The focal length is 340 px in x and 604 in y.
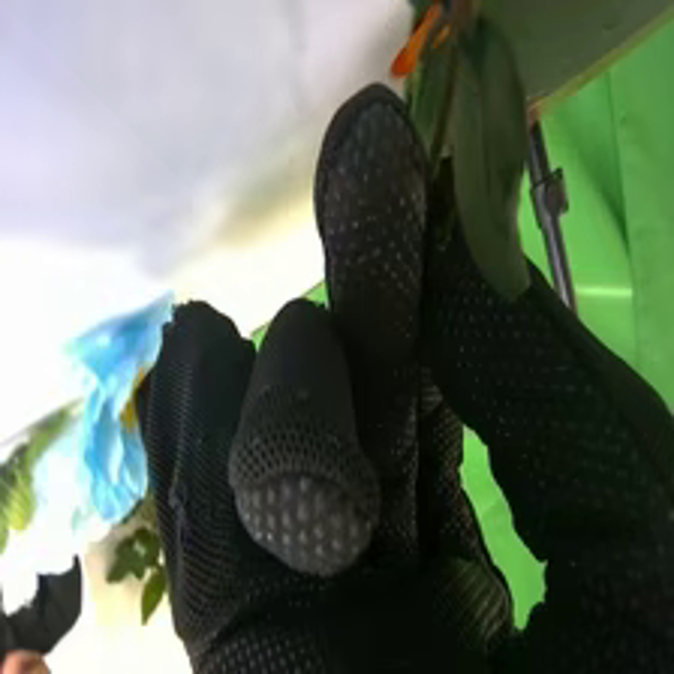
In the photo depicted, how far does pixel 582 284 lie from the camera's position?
1140 millimetres

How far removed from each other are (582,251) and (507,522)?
0.605m

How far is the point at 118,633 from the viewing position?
2463 mm

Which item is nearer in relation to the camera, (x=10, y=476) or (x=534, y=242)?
(x=10, y=476)

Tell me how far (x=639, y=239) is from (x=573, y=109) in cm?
31.6

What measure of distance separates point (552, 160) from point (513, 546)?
0.799 m

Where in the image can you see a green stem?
(488,157)

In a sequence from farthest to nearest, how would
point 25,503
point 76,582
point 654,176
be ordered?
point 76,582 > point 654,176 > point 25,503

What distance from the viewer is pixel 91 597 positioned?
236.9cm

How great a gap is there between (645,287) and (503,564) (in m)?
0.716

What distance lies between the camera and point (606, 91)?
1.080m

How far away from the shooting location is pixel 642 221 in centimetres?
108.4

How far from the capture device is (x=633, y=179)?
1081mm

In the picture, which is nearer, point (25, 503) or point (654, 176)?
point (25, 503)

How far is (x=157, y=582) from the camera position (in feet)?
8.623

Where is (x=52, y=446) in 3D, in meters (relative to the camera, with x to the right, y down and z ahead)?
(-0.122, 0.027, 0.143)

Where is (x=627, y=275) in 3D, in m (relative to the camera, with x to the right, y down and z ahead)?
(0.942, -0.110, 1.105)

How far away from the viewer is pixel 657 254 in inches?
42.69
